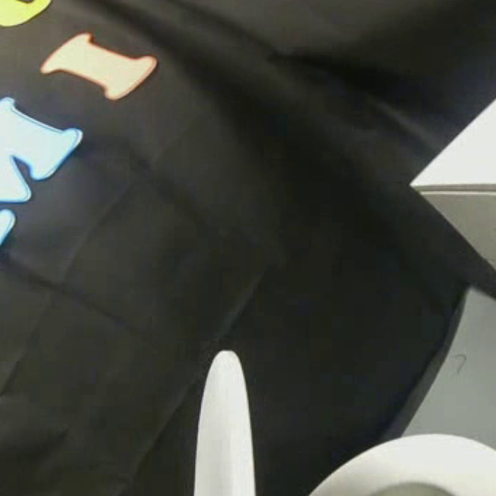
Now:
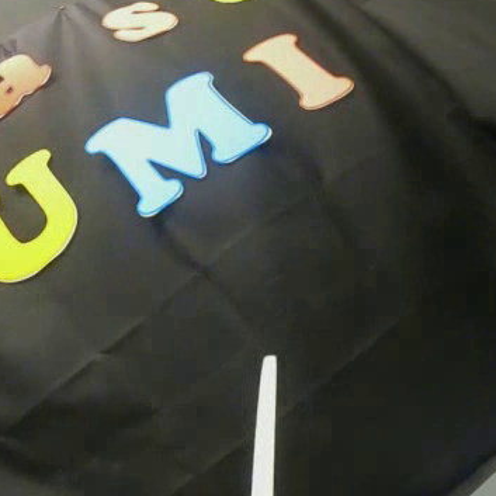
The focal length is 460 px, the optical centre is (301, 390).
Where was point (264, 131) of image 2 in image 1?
[75, 134]
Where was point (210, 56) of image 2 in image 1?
[8, 81]
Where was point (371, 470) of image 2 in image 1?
[298, 431]
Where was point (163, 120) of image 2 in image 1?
out of view
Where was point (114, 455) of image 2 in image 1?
[47, 488]
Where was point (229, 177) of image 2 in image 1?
[54, 190]
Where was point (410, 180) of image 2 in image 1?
[235, 134]
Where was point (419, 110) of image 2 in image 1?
[223, 63]
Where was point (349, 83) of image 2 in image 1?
[150, 61]
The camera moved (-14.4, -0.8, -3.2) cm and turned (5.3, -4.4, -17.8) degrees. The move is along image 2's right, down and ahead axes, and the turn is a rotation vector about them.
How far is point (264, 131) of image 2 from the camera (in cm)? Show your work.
In image 1: (75, 134)
Lens distortion: too large to triangulate
Estimated depth ≈ 89.2 cm
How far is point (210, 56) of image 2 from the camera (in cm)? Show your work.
In image 1: (8, 81)
Lens distortion: too large to triangulate
Estimated depth ≈ 82.6 cm
